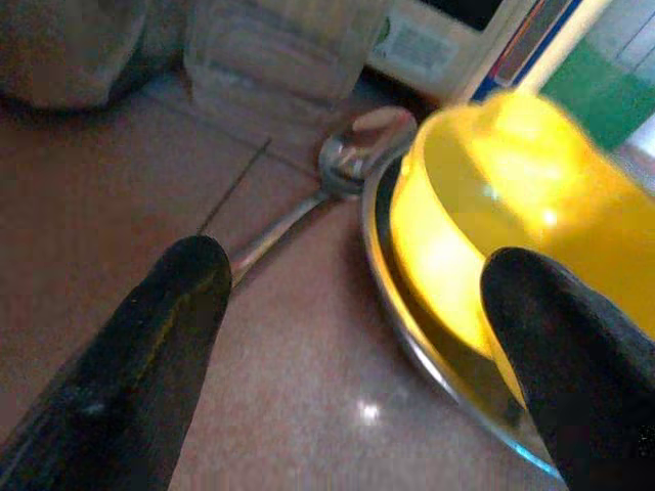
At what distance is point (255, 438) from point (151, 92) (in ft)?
0.55

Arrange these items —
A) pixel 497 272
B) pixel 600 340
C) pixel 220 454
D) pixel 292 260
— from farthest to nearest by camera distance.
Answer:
pixel 292 260
pixel 220 454
pixel 497 272
pixel 600 340

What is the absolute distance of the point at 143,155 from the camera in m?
0.18

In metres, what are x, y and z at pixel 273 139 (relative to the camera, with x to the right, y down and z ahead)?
(-0.028, -0.054, 0.209)

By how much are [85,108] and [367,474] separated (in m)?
0.18

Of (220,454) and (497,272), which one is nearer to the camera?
(497,272)

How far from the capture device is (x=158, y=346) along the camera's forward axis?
6.4cm

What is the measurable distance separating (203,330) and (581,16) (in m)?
0.23

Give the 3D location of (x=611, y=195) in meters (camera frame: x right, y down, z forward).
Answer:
(0.127, -0.023, 0.186)

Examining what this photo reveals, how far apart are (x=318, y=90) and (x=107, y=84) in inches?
3.90

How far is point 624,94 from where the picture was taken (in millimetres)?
215

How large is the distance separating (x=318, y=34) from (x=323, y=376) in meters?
0.17

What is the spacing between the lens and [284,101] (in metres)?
0.21

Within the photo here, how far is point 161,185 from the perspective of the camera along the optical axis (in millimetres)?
171

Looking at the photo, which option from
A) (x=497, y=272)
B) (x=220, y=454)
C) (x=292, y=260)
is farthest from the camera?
(x=292, y=260)

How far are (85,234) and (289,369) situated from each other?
8.6 centimetres

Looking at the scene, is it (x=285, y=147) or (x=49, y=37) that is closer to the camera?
(x=49, y=37)

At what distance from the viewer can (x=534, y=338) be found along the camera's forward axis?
8.0 centimetres

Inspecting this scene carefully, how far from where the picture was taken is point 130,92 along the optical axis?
195 millimetres

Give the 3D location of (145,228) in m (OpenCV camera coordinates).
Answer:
(-0.069, -0.007, 0.156)

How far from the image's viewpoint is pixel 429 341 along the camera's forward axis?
13.3cm

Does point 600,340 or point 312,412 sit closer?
point 600,340

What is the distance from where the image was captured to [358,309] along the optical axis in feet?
0.54
